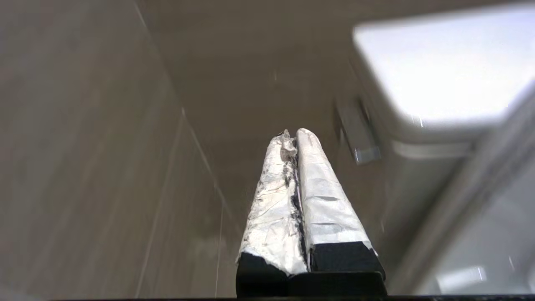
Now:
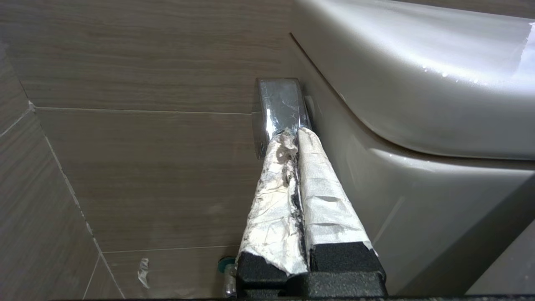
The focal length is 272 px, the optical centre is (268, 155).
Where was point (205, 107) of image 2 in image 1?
[292, 102]
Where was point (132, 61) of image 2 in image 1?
[246, 82]
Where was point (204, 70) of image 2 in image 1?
[291, 79]
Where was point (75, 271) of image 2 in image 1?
[217, 216]
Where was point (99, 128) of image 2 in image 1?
[227, 125]
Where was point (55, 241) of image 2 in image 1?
[208, 197]
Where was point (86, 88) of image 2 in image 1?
[220, 103]
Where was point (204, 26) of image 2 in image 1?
[290, 52]
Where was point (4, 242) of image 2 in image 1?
[193, 197]
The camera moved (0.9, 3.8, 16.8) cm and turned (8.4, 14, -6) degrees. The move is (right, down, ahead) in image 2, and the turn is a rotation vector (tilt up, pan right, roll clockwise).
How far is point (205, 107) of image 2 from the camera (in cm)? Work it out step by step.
In image 1: (292, 102)
Lens distortion: small
With the camera's turn undone = (292, 102) rotated by (-8.4, -14, 6) degrees = (229, 142)
Shift in y = 142 - 107 = 35 px
Pixels from centre = 142 - 155 = -13 px
Depth = (focal length × move down - pixels from centre × move ahead) / shift = (272 × 3.8 - (-13) × 16.8) / 35 = (1033.6 - (-218.4)) / 35 = 1252 / 35 = 35.8 cm
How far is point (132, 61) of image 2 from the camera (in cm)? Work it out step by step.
In image 1: (246, 82)
Lens distortion: small
With the camera's turn undone = (246, 82) rotated by (-8.4, -14, 6) degrees = (184, 116)
Shift in y = 116 - 61 = 55 px
Pixels from centre = 116 - 155 = -39 px
Depth = (focal length × move down - pixels from centre × move ahead) / shift = (272 × 3.8 - (-39) × 16.8) / 55 = (1033.6 - (-655.2)) / 55 = 1688.8 / 55 = 30.7 cm
